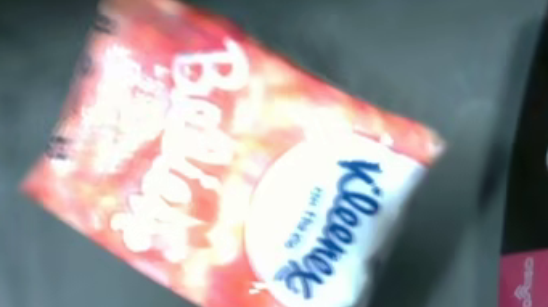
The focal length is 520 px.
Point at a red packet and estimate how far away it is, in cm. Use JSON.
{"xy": [232, 174], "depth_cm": 12.4}
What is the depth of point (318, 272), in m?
0.12
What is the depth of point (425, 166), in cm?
12.0
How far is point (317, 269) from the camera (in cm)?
12.5
